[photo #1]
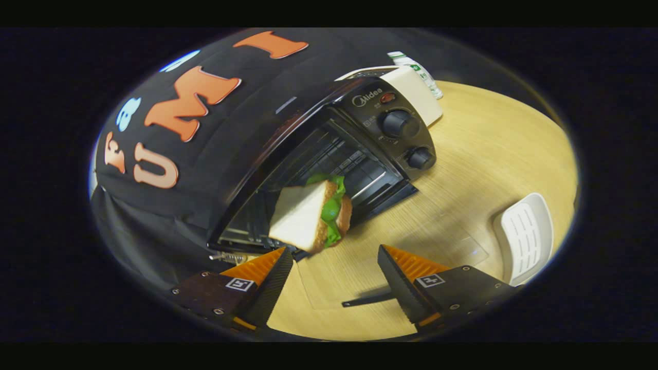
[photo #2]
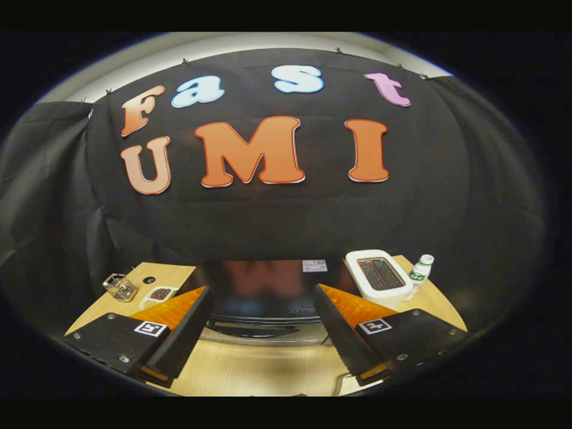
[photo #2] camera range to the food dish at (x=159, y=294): 22.0 in
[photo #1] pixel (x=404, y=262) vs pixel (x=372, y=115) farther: pixel (x=372, y=115)
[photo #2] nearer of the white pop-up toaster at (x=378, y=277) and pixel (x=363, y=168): the white pop-up toaster at (x=378, y=277)
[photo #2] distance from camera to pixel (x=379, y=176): 26.4 in
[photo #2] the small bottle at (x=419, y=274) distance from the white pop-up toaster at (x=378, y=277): 5.2 in
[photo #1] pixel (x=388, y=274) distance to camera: 4.3 in
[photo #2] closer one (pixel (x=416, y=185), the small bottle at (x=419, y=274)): the small bottle at (x=419, y=274)
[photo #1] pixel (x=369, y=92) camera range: 4.3 in
